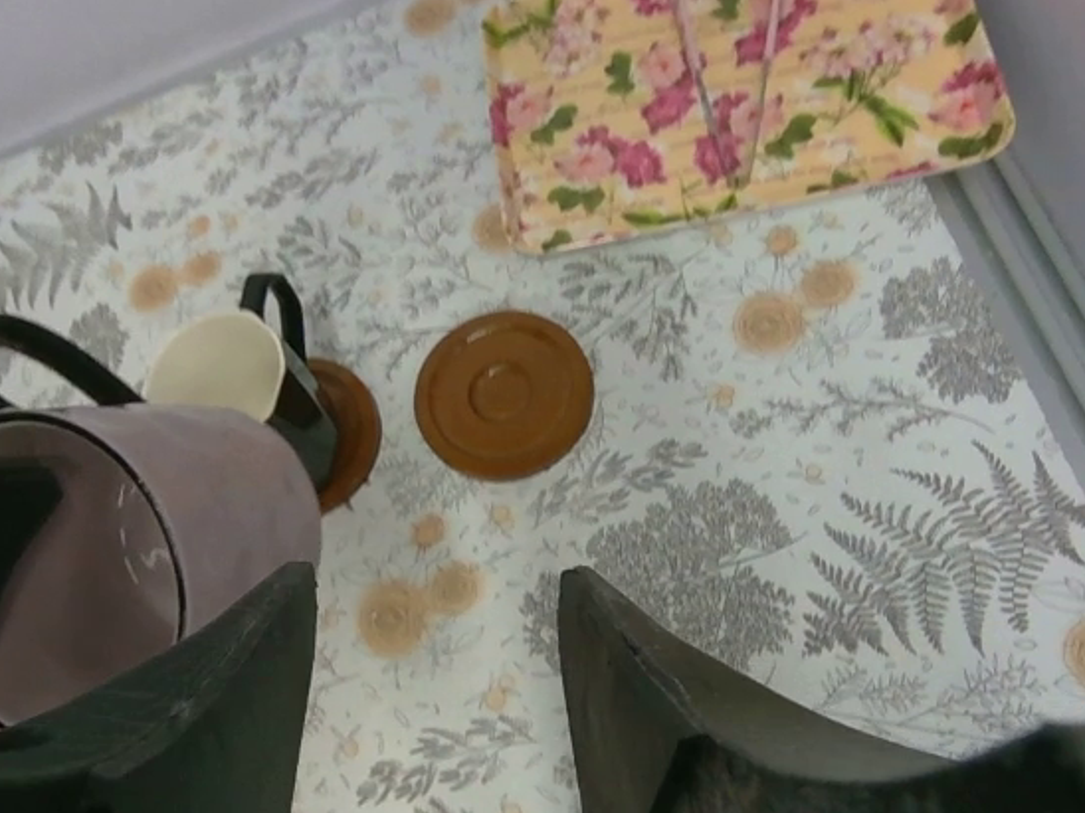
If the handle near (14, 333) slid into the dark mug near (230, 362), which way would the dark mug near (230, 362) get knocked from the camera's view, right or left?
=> Right.
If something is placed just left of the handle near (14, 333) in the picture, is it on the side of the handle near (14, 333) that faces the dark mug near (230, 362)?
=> No.
